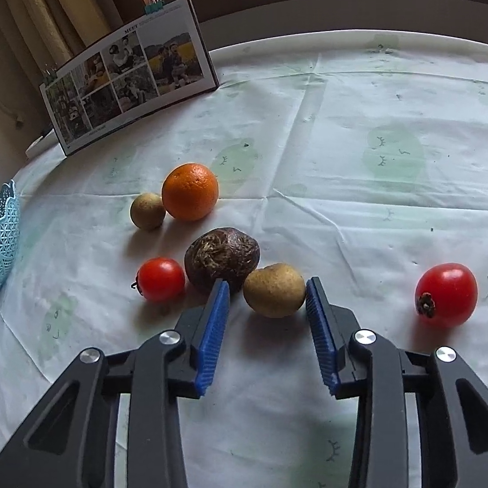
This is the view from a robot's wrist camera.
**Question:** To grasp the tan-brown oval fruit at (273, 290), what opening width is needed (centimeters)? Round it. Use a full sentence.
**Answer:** The breadth of the tan-brown oval fruit at (273, 290) is about 3 cm.

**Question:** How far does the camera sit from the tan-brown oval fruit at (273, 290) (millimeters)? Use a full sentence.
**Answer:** The distance between the lens and the tan-brown oval fruit at (273, 290) is 111 mm.

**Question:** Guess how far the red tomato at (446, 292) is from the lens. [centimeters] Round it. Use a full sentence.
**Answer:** In camera coordinates, the red tomato at (446, 292) has a depth of 9 cm.

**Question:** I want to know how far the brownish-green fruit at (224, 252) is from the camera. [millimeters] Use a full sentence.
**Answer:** The brownish-green fruit at (224, 252) has a depth from the camera of 129 mm.

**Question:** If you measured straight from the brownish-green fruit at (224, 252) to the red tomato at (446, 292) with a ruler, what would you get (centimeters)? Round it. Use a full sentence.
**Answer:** The direct distance between the brownish-green fruit at (224, 252) and the red tomato at (446, 292) works out to 10 cm.

